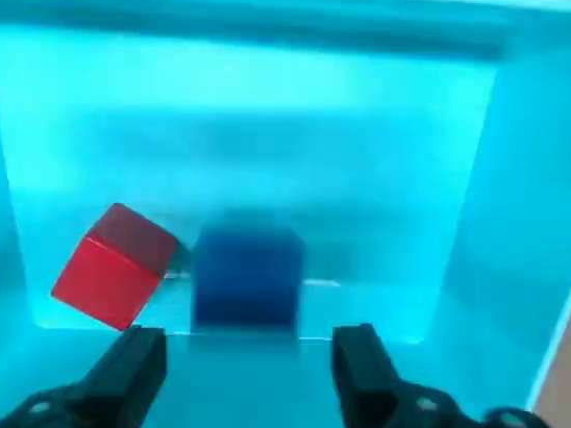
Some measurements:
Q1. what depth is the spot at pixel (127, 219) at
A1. It's 25 cm away.

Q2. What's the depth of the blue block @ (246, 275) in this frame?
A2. Estimated at 25 cm.

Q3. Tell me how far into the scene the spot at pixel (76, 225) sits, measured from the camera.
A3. 26 cm from the camera.

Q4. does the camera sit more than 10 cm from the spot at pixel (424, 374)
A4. Yep

